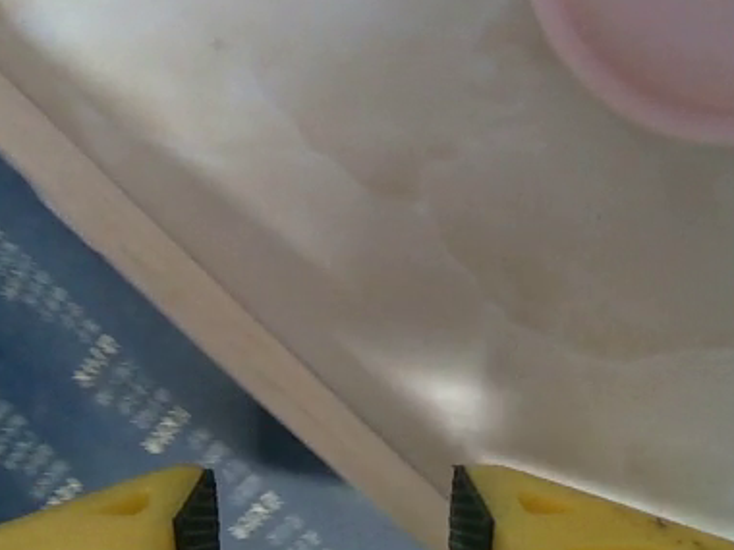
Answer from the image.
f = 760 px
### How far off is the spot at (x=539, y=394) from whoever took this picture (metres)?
0.099 metres

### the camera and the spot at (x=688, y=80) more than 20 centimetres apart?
no

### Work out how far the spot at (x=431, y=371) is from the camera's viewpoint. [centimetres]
10.2 centimetres

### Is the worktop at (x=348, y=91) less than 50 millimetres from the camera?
no

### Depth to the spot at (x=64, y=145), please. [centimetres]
10.7 centimetres

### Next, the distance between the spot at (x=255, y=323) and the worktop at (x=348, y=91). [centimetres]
3.5 centimetres

